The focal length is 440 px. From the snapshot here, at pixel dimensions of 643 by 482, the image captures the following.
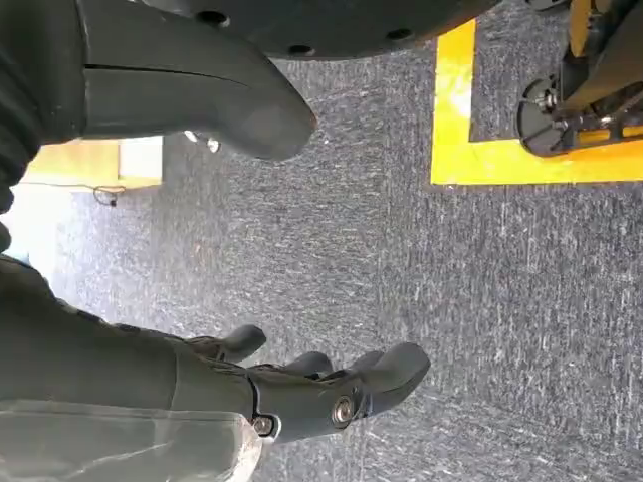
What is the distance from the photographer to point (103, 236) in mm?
1655

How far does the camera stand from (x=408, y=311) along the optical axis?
0.706m

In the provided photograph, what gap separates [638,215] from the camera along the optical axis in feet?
1.606

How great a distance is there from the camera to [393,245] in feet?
2.372

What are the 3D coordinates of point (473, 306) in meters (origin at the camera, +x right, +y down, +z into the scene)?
(0.218, 0.095, 0.628)

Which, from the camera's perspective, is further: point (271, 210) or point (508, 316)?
point (271, 210)

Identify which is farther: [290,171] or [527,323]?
[290,171]

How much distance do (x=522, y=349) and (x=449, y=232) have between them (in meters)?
0.189

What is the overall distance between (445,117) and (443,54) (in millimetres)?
95

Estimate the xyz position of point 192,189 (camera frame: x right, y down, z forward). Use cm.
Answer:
(-35.1, -14.1, 117.5)

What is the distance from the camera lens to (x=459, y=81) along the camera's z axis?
63.3 cm

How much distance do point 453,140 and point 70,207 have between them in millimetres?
1824

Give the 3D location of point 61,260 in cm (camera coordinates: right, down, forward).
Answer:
(-125.1, 9.4, 205.1)

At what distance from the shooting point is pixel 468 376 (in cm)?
63.7

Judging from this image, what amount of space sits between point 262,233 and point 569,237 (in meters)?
0.614

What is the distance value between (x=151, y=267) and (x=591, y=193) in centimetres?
122.8

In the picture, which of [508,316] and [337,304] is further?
[337,304]

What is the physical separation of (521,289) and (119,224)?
4.564ft

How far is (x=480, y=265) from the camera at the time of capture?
619 mm

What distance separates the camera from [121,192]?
4.975 ft

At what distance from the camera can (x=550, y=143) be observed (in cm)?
54.2
